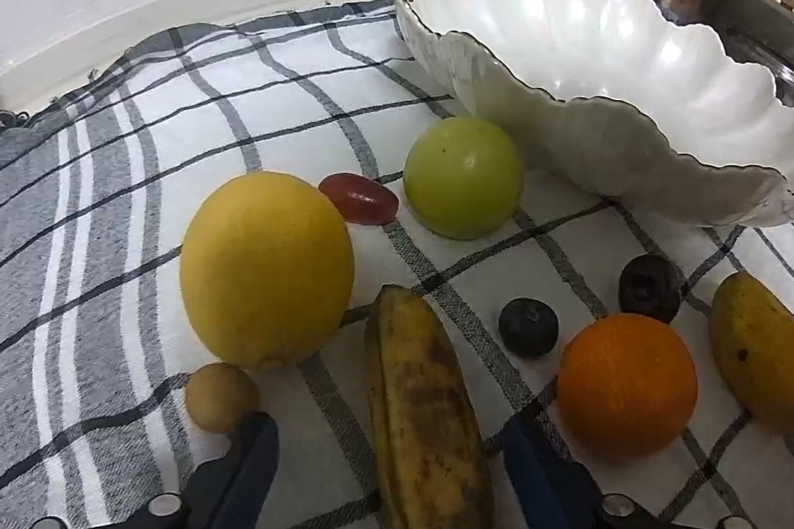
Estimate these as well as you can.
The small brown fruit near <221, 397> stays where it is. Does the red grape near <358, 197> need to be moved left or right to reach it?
Left.
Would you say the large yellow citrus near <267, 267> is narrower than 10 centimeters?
Yes.
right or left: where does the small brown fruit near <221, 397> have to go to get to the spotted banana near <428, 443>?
Right.
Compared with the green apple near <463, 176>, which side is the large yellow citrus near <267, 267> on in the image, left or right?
Left.
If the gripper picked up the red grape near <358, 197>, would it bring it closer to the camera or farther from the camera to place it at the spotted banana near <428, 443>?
Closer.
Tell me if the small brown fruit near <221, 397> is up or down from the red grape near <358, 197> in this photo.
Down.
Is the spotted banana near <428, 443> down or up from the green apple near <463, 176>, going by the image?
Down.
